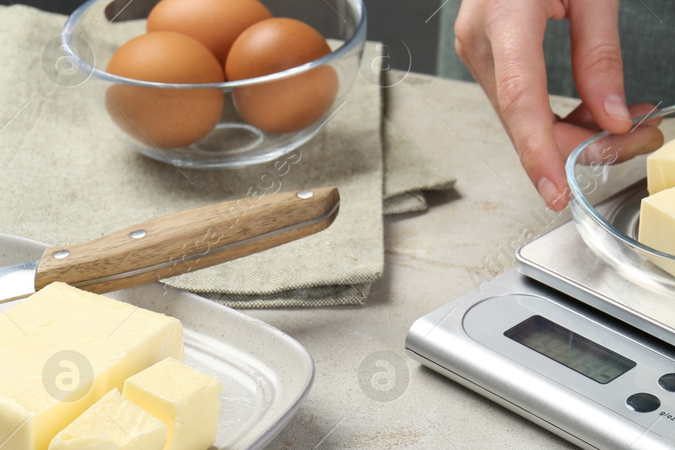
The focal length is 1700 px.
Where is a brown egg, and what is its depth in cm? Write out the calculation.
Pixel: (208, 15)
Opposite edges: (148, 14), (268, 16)
Span in pixels = √((268 − 148)² + (16 − 14)²) = 120 px
Real span ≈ 5.5 cm
Distance from the camera = focal length × real span ÷ span in pixels = 1700 × 5.5 ÷ 120 = 77.9 cm
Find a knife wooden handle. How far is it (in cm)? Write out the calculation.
Pixel: (188, 240)
Opposite edges: (34, 278), (339, 202)
Span in pixels = √((339 − 34)² + (278 − 202)²) = 314 px
Real span ≈ 11.9 cm
Distance from the camera = focal length × real span ÷ span in pixels = 1700 × 11.9 ÷ 314 = 64.4 cm
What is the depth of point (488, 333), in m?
0.634
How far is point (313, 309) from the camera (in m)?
0.686
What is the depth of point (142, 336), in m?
0.585
